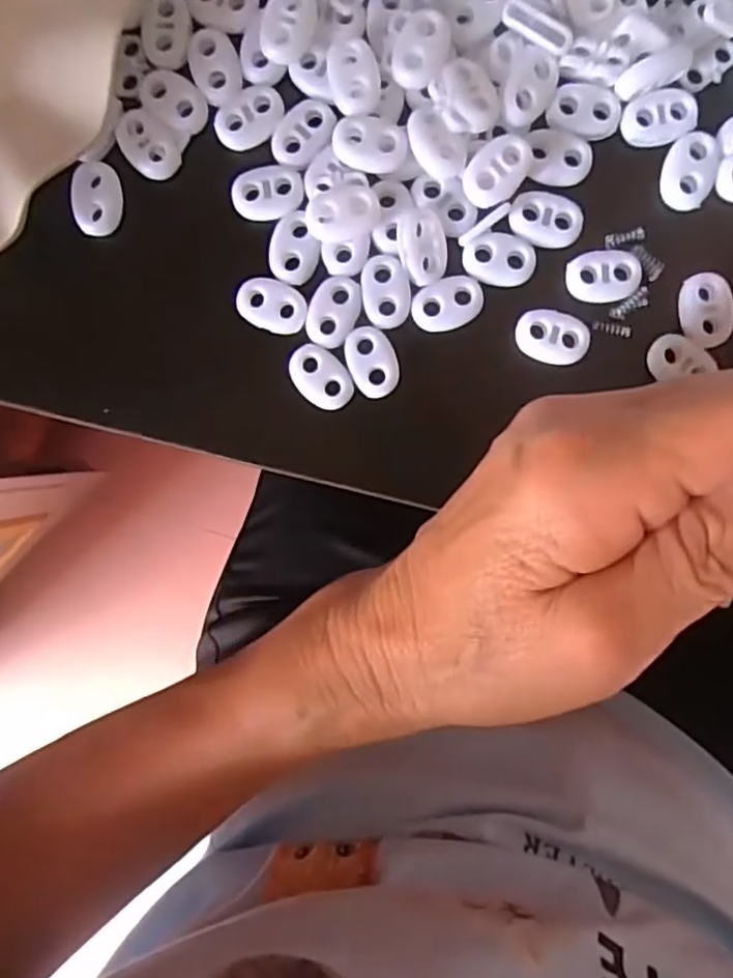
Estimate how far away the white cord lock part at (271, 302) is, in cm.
21.2
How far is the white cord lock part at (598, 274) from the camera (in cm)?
20.8
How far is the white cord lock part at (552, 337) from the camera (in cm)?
21.0
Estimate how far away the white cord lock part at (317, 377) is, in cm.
21.2
